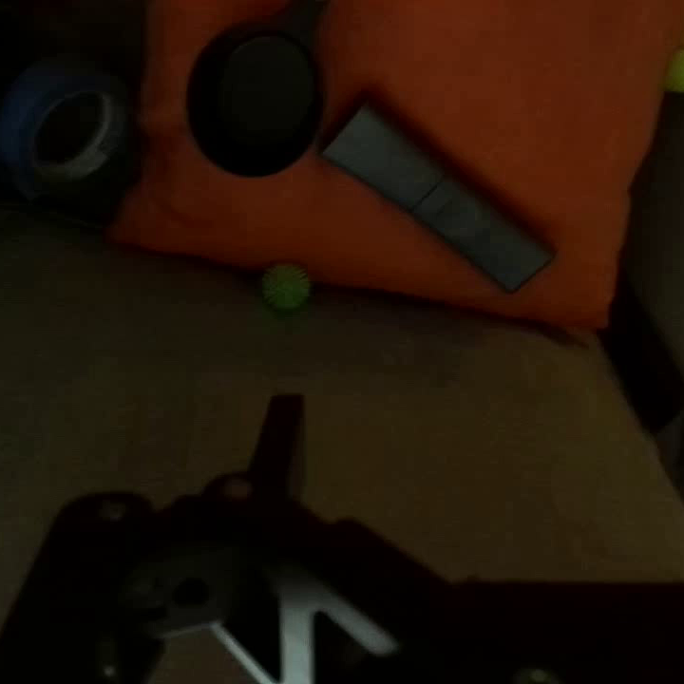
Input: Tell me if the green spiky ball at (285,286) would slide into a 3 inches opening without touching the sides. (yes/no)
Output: Yes
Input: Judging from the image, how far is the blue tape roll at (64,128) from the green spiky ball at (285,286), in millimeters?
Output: Around 214 millimeters
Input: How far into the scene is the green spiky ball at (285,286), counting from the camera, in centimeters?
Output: Around 54.5 centimeters
